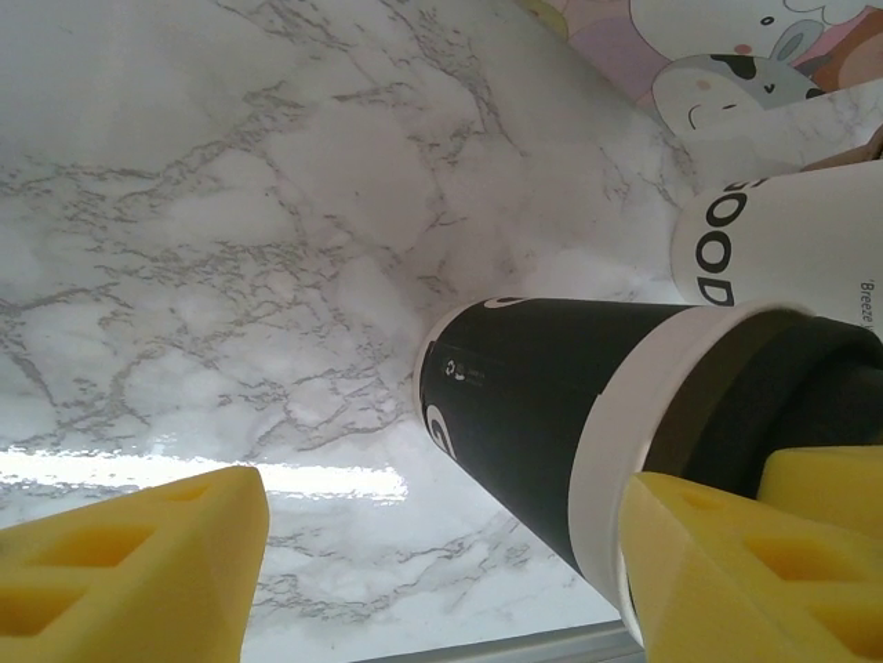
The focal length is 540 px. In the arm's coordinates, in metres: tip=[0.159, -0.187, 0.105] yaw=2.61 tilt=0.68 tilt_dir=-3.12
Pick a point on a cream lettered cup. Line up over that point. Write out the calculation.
Cream lettered cup: at (773, 249)
Going straight down, the gripper lands at: (279, 378)
Gap right in the image ≈ 0.193 m
Gap up in the image ≈ 0.041 m
Image right, in the arm's axes = (cos(yaw), sin(yaw)) = (cos(2.61), sin(2.61)) = (-0.862, 0.507)
Image up, in the arm's axes = (-sin(yaw), cos(yaw)) = (-0.507, -0.862)
Move = gap right × image right + gap up × image up = 0.193 × (-0.862, 0.507) + 0.041 × (-0.507, -0.862) = (-0.187, 0.063) m
Target = tip + move = (0.159, -0.187) + (-0.187, 0.063) = (-0.028, -0.124) m
Distance to move = √((-0.187)² + 0.063²) = 0.197 m
Lined up already (within 0.02 m)? 0.197 ≥ 0.02, so no
